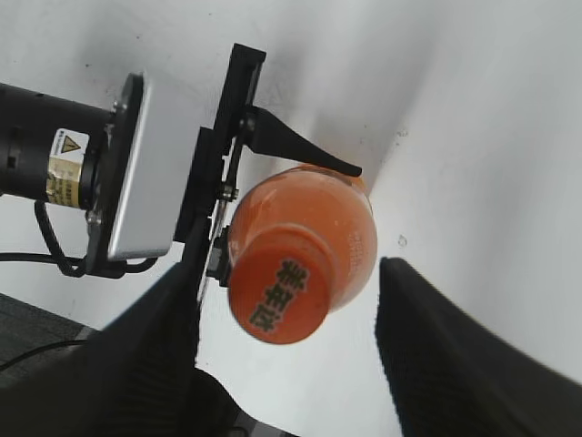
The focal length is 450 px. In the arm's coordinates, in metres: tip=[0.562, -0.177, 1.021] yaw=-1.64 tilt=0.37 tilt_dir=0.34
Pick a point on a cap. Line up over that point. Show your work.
Cap: pixel (278, 296)
Where the gripper would land: (289, 293)
Gap right in the picture ≈ -0.003 m
Gap up in the picture ≈ -0.001 m
Picture right, in the arm's axes = (cos(yaw), sin(yaw)) = (cos(-1.64), sin(-1.64)) = (-0.069, -0.998)
Picture up, in the arm's axes = (-sin(yaw), cos(yaw)) = (0.998, -0.069)
Move = gap right · picture right + gap up · picture up = -0.003 · (-0.069, -0.998) + (-0.001) · (0.998, -0.069) = (-0.001, 0.003) m
New position = tip + move = (0.562, -0.177) + (-0.001, 0.003) = (0.561, -0.174) m
Distance to move = √((-0.001)² + 0.003²) = 0.003 m
Lined up before the move (within 0.02 m)? 0.003 < 0.02, so yes
